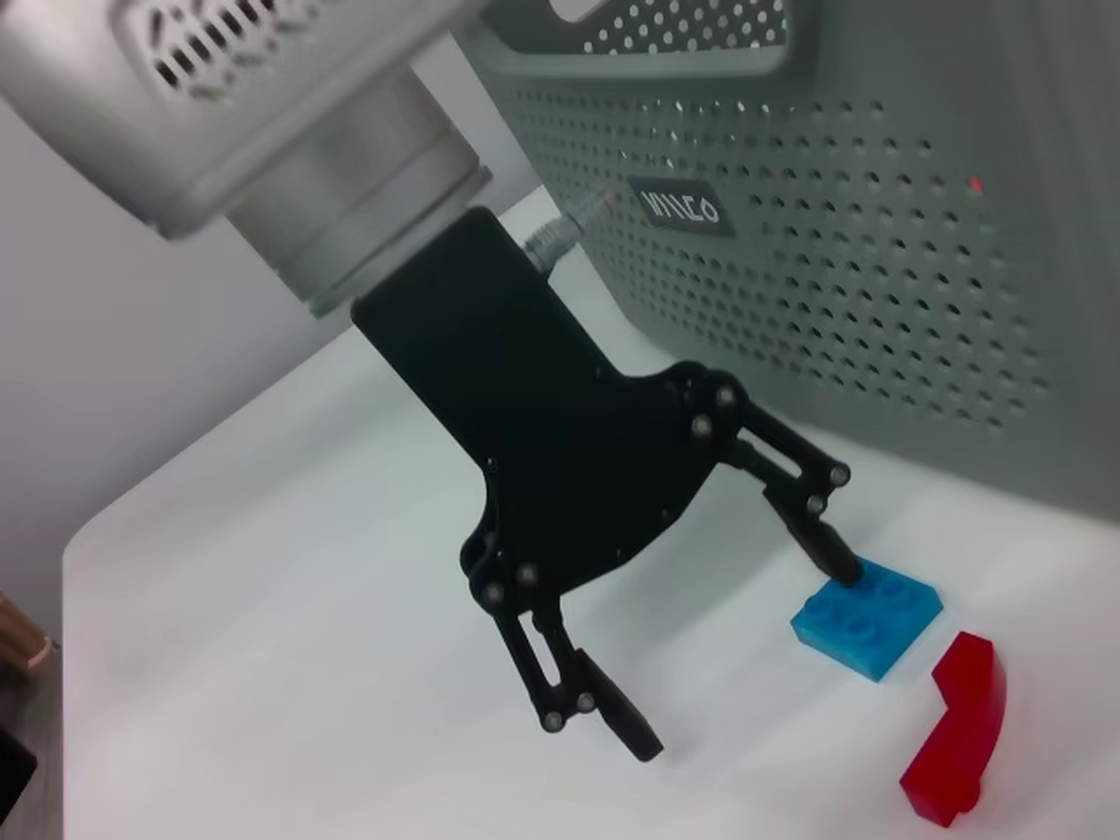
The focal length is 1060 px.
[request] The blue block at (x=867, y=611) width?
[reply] 3.1cm
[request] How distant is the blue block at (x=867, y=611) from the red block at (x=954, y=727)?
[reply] 4.9cm
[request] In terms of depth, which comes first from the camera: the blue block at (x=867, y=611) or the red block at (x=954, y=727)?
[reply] The red block
